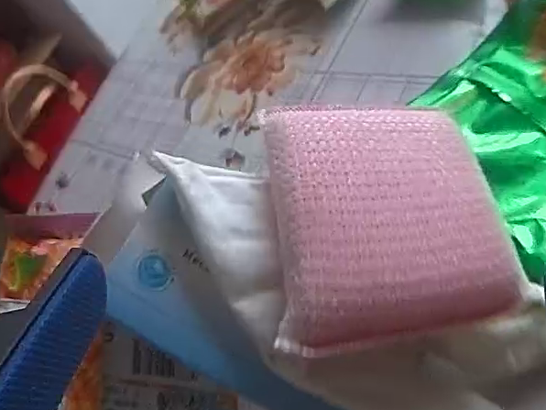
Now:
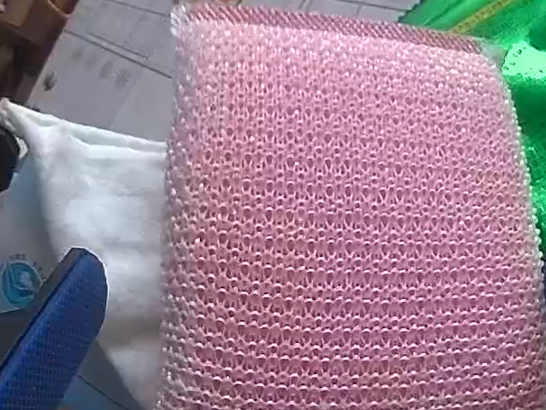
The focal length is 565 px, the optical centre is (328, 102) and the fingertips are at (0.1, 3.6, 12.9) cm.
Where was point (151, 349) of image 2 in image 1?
[264, 296]
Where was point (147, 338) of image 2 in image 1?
[261, 290]
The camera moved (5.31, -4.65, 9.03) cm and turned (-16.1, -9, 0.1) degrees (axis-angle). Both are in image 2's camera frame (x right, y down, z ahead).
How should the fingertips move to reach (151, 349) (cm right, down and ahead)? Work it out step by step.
In image 1: (264, 296)
Lens distortion: large, but it has little effect on this depth
Corrected for the turn = (264, 296) rotated by (16.1, 9, -0.1) degrees = (355, 129)
Parallax in y = 129 − 349 = -220 px
Pixels from centre = 129 − 102 = 27 px
Depth = (focal length × move down − pixels from centre × move ahead) ÷ parallax = (565 × (-4.65) − 27 × 9.03) ÷ (-220) = (-2627.25 − 243.81) ÷ (-220) = -2871.06 ÷ (-220) = 13.1 cm
Right of the camera ≈ -4.5 cm
Down from the camera ≈ 6.3 cm
From the fingertips = (right, down, depth) − fingertips = (-4.5, 6.3, 13.1) − (0.1, 3.6, 12.9) = (-4.6, 2.7, 0.2) cm
Between the fingers? no
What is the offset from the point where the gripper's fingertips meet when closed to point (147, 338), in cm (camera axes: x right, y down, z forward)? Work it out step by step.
In image 1: (261, 290)
Lens distortion: large, but it has little effect on this depth
Corrected for the turn = (261, 290) rotated by (16.1, 9, -0.1) degrees = (352, 124)
Parallax in y = 124 − 338 = -214 px
Pixels from centre = 124 − 102 = 22 px
Depth = (focal length × move down − pixels from centre × move ahead) ÷ parallax = (565 × (-4.65) − 22 × 9.03) ÷ (-214) = (-2627.25 − 198.66) ÷ (-214) = -2825.91 ÷ (-214) = 13.2 cm
Right of the camera ≈ -4.7 cm
Down from the camera ≈ 6.1 cm
From the fingertips = (right, down, depth) − fingertips = (-4.7, 6.1, 13.2) − (0.1, 3.6, 12.9) = (-4.8, 2.5, 0.3) cm
Between the fingers? no
